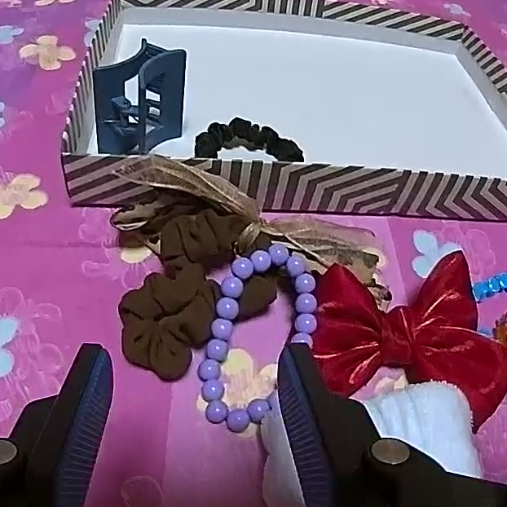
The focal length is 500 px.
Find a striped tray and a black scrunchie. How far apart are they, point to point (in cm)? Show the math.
Striped tray: pixel (278, 186), depth ≈ 25.9 cm
Black scrunchie: pixel (250, 139), depth ≈ 30.3 cm
Difference in the image plane ≈ 3.4 cm
Depth difference = 30.3 - 25.9 = 4.4 cm
Distance = sqrt(difference in the image plane^2 + depth difference^2) = sqrt(3.4^2 + 4.4^2) = 5.6 cm
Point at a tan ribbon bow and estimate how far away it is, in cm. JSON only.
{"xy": [236, 206], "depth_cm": 22.7}
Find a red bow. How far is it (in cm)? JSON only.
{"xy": [399, 332], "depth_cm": 20.6}
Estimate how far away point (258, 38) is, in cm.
40.6
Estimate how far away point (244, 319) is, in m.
0.23
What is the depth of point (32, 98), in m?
0.34
